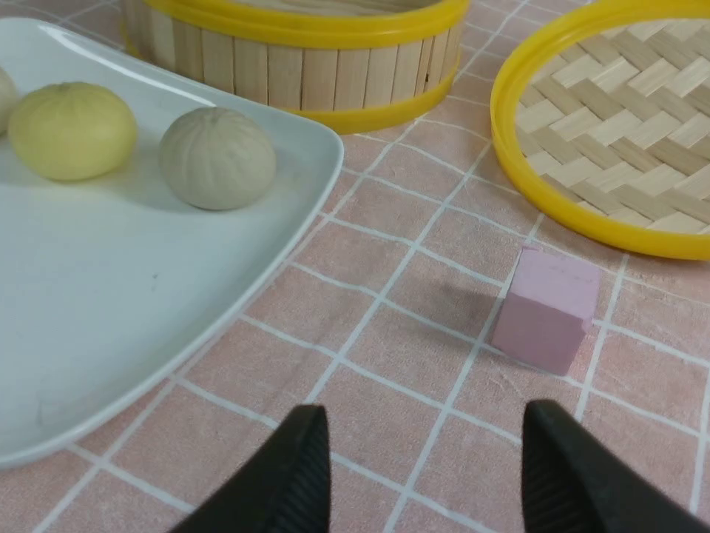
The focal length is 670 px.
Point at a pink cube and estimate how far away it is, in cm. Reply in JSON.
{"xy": [549, 308], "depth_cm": 26.6}
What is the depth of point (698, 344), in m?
0.31
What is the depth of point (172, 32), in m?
0.37
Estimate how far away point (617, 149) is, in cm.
40.4
